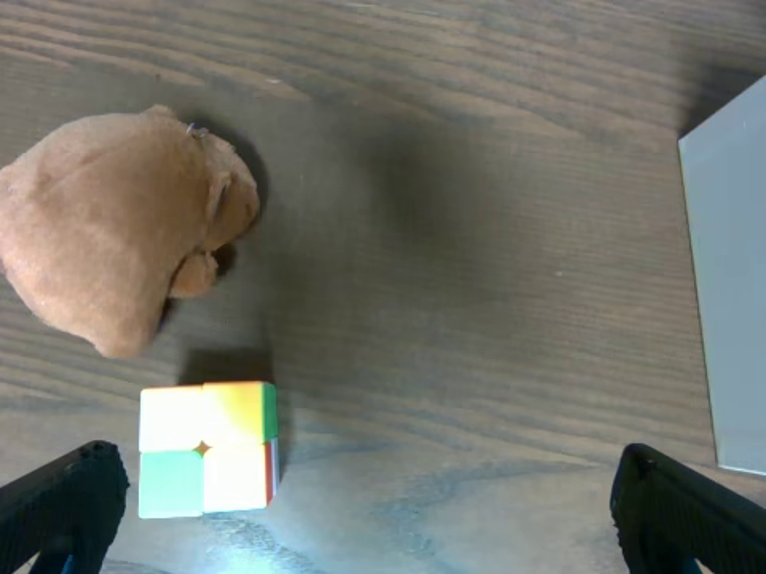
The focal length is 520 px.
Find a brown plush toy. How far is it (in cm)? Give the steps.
Pixel: (107, 214)
Opposite edges: (25, 303), (205, 133)
Size in the image = sqrt((205 - 25)**2 + (303 - 133)**2) = 248 px
Actual size ~ 9.8 cm
Depth = focal length * actual size / size in the image = 520 * 9.8 / 248 = 20.5 cm
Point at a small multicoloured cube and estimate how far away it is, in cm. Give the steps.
Pixel: (209, 428)
Opposite edges: (205, 384), (209, 510)
Size in the image = sqrt((209 - 205)**2 + (510 - 384)**2) = 126 px
Actual size ~ 4.8 cm
Depth = focal length * actual size / size in the image = 520 * 4.8 / 126 = 19.8 cm
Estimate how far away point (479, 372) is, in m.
0.27
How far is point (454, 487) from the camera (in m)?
0.25
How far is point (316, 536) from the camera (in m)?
0.25
